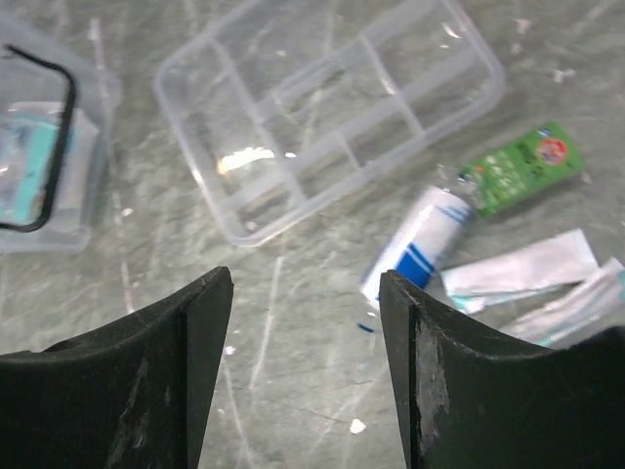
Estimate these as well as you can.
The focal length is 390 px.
Prompt: Confirm or deny: the green packet at (541,158) is wider than 1.6 centimetres.
Response: yes

Prompt: Tell me how long the green packet at (541,158) is, end to end. Use a full sentence.
Response: End to end, the green packet at (541,158) spans about 6.1 centimetres.

